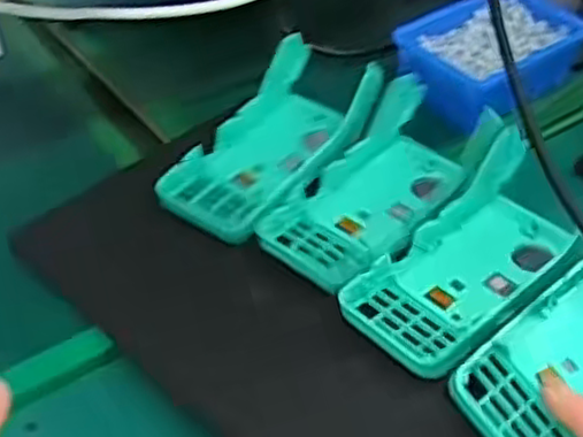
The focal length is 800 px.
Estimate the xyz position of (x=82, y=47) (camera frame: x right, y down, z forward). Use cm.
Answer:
(-19.0, -15.5, 72.3)

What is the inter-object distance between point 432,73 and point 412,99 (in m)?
0.06

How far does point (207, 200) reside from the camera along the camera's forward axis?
0.54m

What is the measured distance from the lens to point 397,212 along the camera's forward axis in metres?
0.54

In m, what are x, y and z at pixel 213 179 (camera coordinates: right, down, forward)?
(-0.054, -0.027, 0.552)

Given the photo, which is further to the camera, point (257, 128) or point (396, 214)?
point (257, 128)

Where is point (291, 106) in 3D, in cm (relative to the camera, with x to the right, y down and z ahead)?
(0.0, -8.6, 61.1)

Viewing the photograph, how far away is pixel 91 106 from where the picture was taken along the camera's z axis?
2.118 feet

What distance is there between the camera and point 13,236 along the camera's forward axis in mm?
520

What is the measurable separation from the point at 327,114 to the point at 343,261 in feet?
0.49

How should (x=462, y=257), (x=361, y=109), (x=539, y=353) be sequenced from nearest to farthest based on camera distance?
(x=539, y=353) → (x=462, y=257) → (x=361, y=109)

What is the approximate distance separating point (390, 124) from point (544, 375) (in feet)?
0.75

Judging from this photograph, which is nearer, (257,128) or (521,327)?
(521,327)

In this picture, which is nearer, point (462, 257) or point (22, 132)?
point (462, 257)

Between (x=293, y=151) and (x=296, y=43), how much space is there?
0.295 feet

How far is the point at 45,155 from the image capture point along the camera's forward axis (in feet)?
2.00

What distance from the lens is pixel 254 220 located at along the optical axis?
51.6cm

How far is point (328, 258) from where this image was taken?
509mm

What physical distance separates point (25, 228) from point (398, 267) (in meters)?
0.24

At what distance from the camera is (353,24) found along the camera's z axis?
886 mm

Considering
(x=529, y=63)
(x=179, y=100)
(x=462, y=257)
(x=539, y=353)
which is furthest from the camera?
(x=179, y=100)

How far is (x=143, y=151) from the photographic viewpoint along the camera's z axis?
615mm

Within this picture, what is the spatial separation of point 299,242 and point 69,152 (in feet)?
0.69
